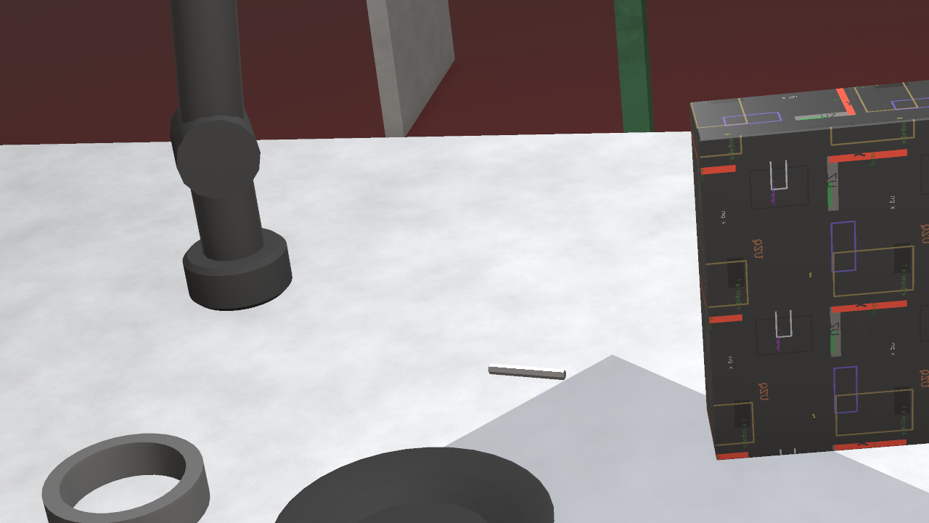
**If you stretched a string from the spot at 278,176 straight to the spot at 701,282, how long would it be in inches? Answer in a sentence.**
The actual distance between the spot at 278,176 and the spot at 701,282 is close to 22.7 in.

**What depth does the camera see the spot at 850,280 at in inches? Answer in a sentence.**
The range from the camera to the spot at 850,280 is 37.3 in.

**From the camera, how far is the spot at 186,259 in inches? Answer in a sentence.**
The distance from the camera to the spot at 186,259 comes out to 49.7 in.

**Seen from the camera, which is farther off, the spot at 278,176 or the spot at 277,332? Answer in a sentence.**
In this photo, of the spot at 278,176 and the spot at 277,332, the more distant one is the spot at 278,176.

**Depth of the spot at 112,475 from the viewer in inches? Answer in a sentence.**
The range from the camera to the spot at 112,475 is 41.7 in.

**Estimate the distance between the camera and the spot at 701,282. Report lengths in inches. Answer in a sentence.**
Seen from the camera, the spot at 701,282 lies at a depth of 39.2 in.

